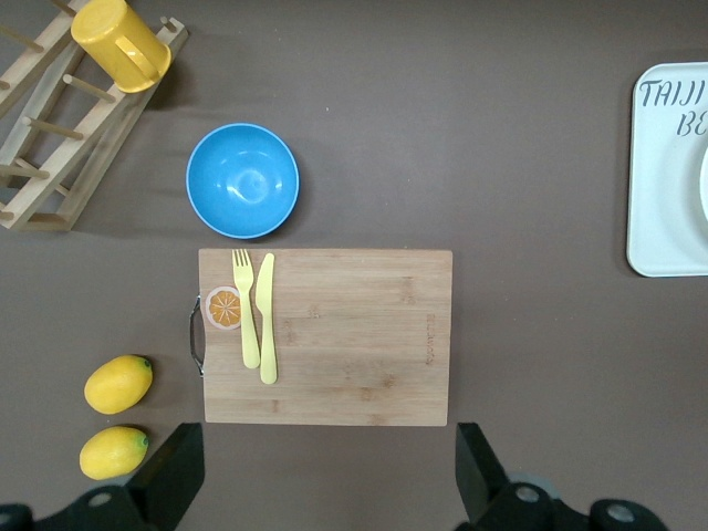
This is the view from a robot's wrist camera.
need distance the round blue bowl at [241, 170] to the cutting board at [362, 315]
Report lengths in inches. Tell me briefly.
About 9.4 inches apart.
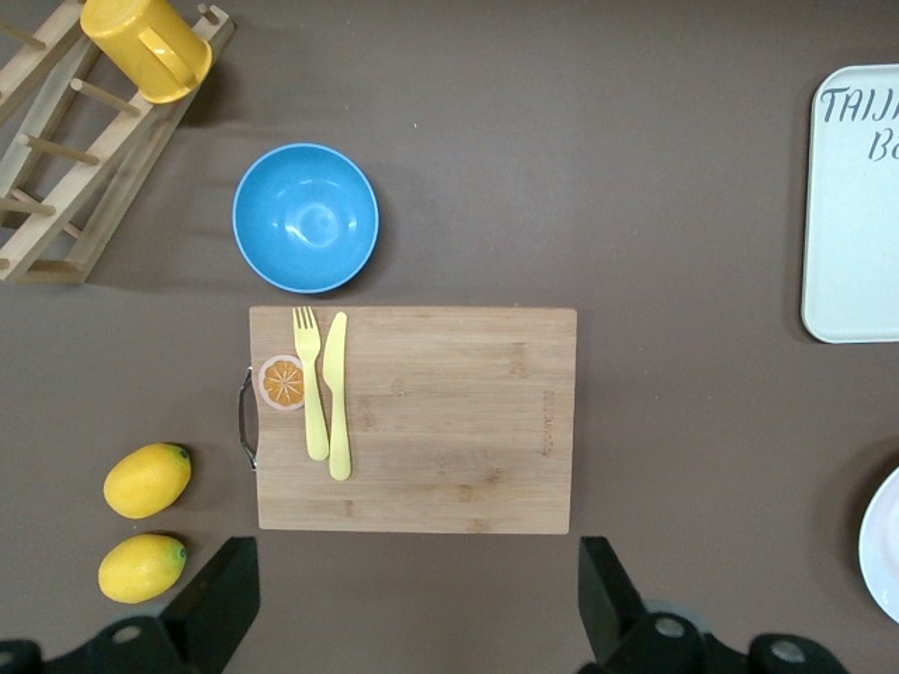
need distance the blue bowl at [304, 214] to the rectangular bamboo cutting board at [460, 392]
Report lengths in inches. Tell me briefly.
About 9.2 inches apart.
